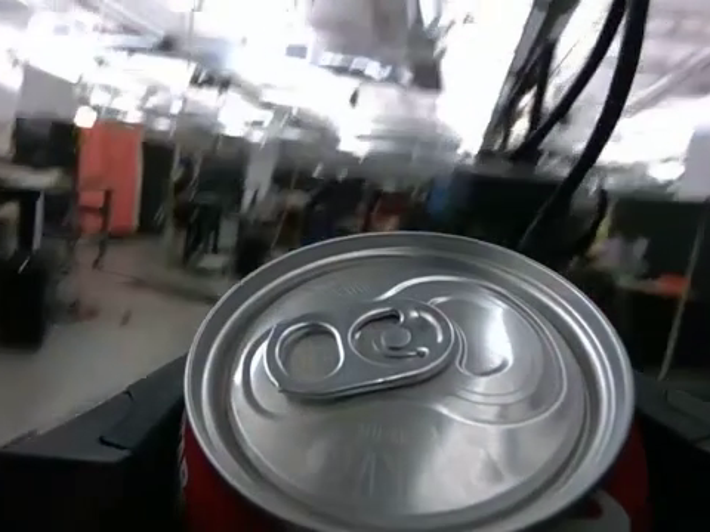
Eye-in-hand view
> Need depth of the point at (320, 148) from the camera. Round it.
The camera is 506 centimeters from the point at (320, 148).
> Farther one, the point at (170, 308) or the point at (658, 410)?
That's the point at (170, 308).
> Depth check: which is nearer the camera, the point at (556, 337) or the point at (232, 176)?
The point at (556, 337) is in front.
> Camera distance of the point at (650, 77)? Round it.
The camera is 416 centimeters from the point at (650, 77).
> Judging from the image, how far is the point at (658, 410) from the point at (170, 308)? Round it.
My estimate is 476 centimeters.
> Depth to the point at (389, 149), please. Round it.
490 centimeters from the camera.
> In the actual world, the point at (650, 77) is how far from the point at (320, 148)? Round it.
About 305 centimeters.
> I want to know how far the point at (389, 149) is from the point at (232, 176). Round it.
The distance is about 175 centimeters.
